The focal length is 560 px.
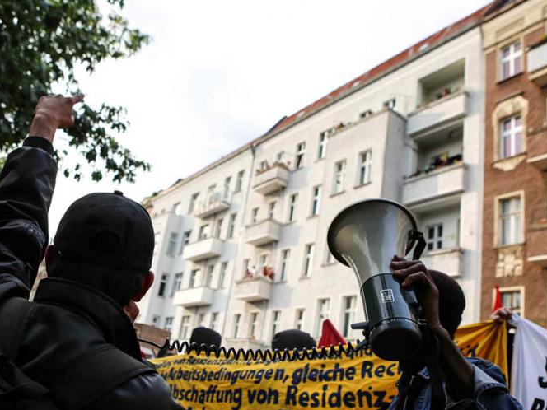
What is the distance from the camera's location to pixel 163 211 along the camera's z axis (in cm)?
4030

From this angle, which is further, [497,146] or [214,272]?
[214,272]

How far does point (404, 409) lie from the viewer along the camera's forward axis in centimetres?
225

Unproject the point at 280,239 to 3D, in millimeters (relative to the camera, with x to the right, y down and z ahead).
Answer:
(328, 1619, 26359)

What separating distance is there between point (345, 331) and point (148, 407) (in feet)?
65.4

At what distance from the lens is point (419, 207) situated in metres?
20.4

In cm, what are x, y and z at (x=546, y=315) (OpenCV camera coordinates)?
(739, 300, 1525)

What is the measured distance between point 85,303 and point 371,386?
2.67 meters

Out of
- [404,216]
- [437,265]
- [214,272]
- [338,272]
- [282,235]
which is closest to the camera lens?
[404,216]

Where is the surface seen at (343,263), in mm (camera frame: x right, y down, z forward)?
(317, 262, 2515)

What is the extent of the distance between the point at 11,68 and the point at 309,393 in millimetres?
5372

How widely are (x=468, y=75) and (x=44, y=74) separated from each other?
665 inches

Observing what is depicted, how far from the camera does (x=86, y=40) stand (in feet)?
26.4

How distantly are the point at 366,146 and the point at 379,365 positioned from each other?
767 inches

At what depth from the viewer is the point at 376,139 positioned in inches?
869

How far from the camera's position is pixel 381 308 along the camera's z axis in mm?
1941

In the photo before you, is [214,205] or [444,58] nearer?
[444,58]

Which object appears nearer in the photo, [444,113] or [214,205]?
[444,113]

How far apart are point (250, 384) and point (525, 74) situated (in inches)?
694

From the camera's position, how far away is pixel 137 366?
124cm

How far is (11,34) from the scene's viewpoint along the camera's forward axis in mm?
6666

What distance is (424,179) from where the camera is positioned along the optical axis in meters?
20.3

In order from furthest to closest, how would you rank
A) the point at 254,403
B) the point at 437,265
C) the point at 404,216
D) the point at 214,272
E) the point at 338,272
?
the point at 214,272
the point at 338,272
the point at 437,265
the point at 254,403
the point at 404,216
